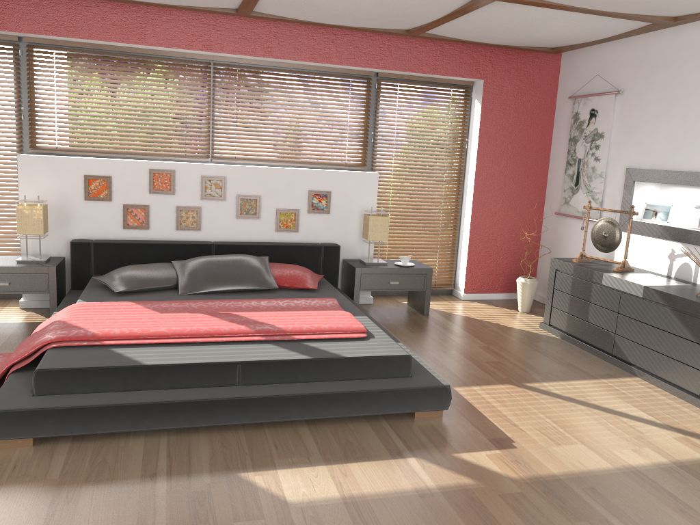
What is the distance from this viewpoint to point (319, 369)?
3.12 metres

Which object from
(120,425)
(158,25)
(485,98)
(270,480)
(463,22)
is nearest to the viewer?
(270,480)

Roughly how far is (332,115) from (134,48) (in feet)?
5.70

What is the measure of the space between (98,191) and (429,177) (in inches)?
118

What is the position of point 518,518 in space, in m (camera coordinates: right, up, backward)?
(0.65, -0.99, -2.35)

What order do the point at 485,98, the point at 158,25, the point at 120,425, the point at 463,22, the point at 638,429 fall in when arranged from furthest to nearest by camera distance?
the point at 485,98
the point at 158,25
the point at 463,22
the point at 638,429
the point at 120,425

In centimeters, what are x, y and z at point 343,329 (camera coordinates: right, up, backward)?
(-4, -39, -351)

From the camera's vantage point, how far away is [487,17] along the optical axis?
4.28 m

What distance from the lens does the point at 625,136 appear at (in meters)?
4.97

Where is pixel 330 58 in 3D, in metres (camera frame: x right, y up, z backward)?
(-0.17, 1.75, -5.21)

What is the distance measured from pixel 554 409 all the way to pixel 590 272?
149cm

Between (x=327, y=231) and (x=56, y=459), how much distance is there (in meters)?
3.19

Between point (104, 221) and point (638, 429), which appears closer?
point (638, 429)

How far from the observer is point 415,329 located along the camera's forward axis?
4.85m

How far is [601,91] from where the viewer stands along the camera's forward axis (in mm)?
5258

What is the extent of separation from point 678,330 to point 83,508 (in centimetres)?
340

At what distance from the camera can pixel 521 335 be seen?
192 inches

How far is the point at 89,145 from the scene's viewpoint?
498 cm

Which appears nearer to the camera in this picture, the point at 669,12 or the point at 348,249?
the point at 669,12

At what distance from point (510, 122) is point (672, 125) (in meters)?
1.58

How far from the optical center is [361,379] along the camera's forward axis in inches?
126

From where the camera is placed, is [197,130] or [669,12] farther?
[197,130]

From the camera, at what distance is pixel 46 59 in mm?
4834
